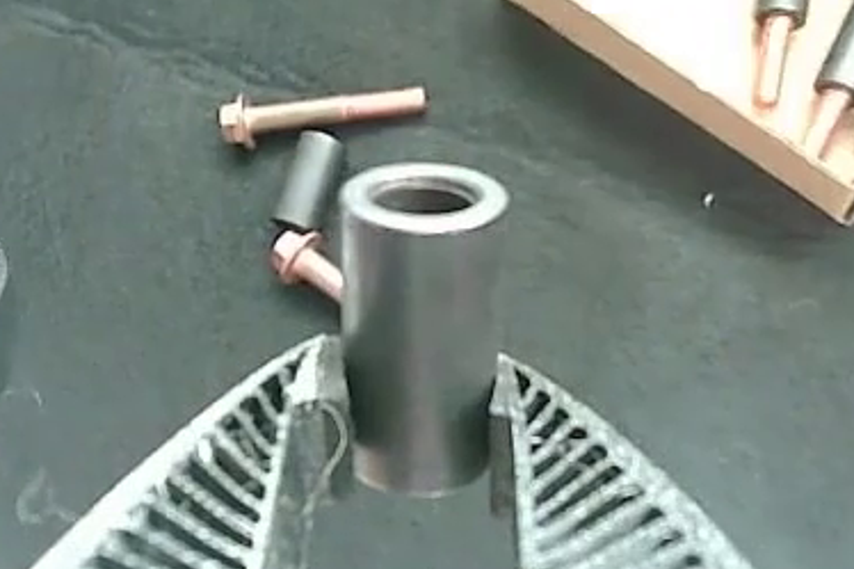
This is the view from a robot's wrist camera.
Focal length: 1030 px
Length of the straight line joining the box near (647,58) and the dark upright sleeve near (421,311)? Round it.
Just about 24 cm.
